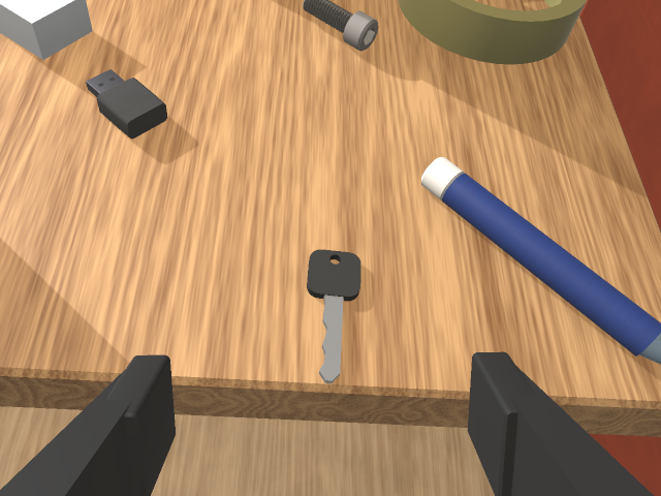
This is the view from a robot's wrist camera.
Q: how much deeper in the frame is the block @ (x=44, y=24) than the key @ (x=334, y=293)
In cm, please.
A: Around 4.4 cm.
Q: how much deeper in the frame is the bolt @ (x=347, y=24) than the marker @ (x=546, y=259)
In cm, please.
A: Around 6.4 cm.
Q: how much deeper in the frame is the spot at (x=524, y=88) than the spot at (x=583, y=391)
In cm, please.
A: Around 8.7 cm.
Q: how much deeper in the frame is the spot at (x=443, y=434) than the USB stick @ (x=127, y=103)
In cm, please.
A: Around 76.4 cm.
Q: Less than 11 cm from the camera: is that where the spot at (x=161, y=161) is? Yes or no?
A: No.
